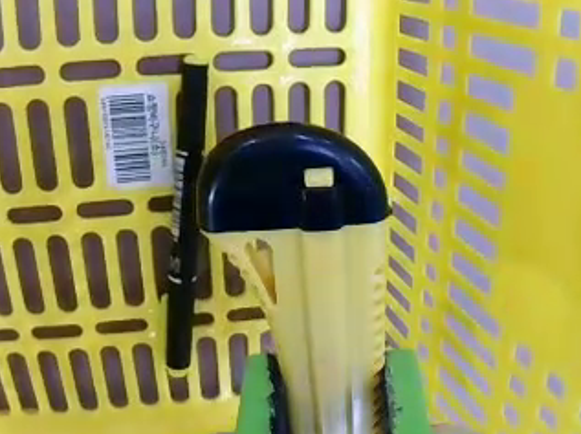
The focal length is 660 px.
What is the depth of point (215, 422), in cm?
29.2
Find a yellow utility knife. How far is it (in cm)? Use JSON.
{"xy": [312, 299], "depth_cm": 12.6}
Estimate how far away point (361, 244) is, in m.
0.122
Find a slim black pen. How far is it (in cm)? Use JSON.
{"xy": [180, 215], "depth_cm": 24.6}
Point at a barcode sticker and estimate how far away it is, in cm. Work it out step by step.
Location: (138, 132)
Edge pixels: (103, 140), (171, 136)
Size in the image = sqrt((171 - 103)^2 + (140 - 136)^2) = 68 px
True size ≈ 2.5 cm
Depth = focal length * true size / size in the image = 660 * 2.5 / 68 = 24.3 cm
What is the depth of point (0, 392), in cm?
26.6
